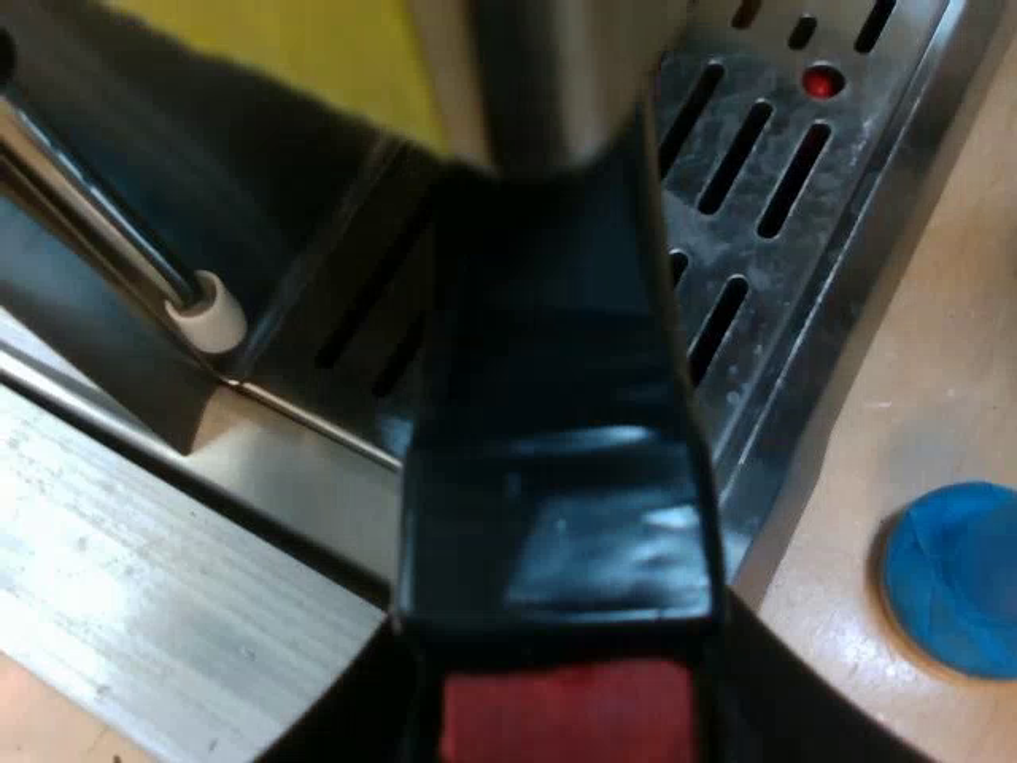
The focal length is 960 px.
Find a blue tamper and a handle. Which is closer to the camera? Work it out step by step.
Blue tamper: at (954, 580), depth ≈ 23.6 cm
Handle: at (549, 477), depth ≈ 7.4 cm
Compare the depths: 7.4 < 23.6
Closer to the camera: handle
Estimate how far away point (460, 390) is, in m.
0.078
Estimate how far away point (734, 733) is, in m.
0.076
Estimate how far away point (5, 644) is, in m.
0.217
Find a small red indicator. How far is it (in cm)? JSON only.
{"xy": [820, 80], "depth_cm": 25.4}
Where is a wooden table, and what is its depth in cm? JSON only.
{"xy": [906, 398], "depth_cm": 27.6}
